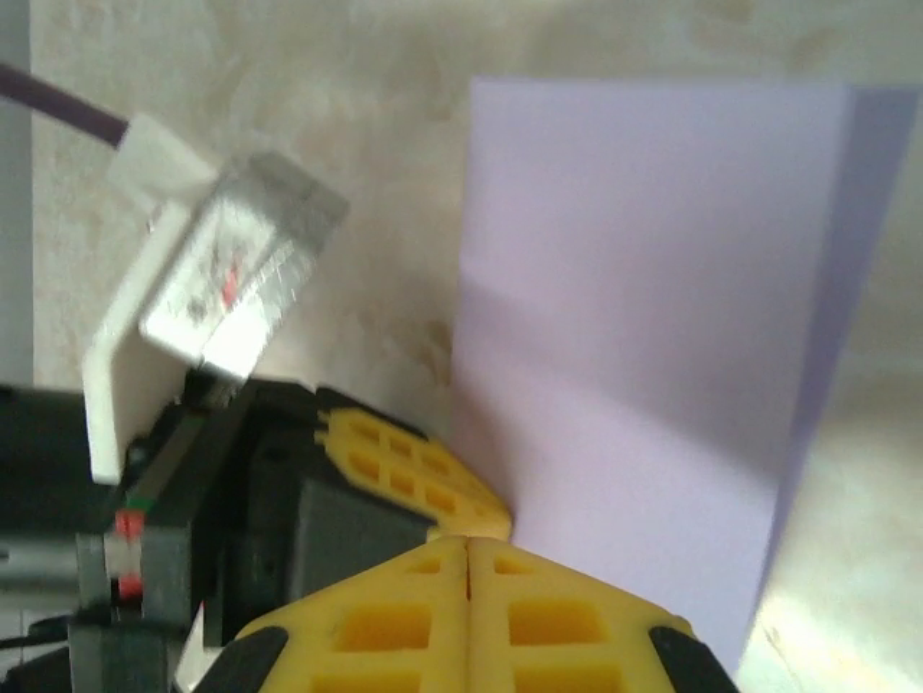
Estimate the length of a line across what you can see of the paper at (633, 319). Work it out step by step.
Actual size ≈ 10.5 cm
Opposite edges: (460, 263), (829, 383)
Size in the image = sqrt((829 - 460)^2 + (383 - 263)^2) = 388 px
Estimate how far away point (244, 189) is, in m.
0.110
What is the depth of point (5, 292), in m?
0.542
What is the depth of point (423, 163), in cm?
18.8
